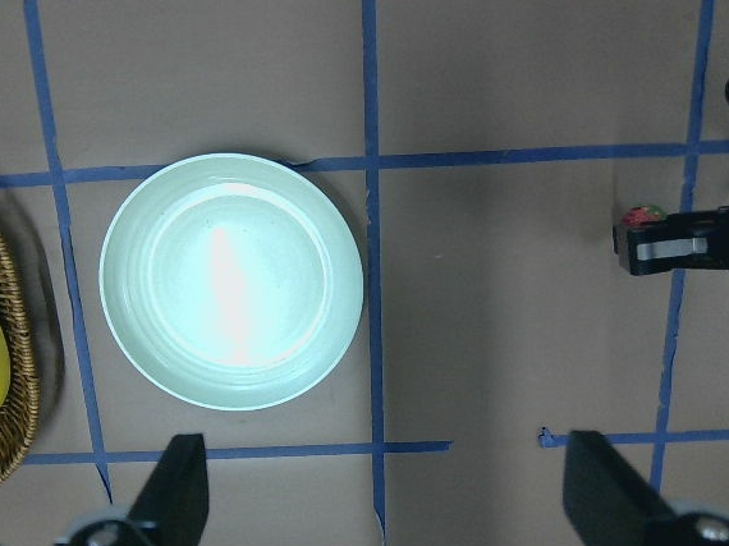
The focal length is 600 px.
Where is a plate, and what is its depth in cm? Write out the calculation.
Position in the image: (230, 271)
Edge pixels: (100, 281), (362, 281)
Size in the image = 362 − 100 = 262 px
Physical size ≈ 19.7 cm
Depth = focal length × physical size ÷ size in the image = 600 × 19.7 ÷ 262 = 45.1 cm
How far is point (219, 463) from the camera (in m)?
0.52
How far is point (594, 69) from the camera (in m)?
0.43
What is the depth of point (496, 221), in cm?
45.9
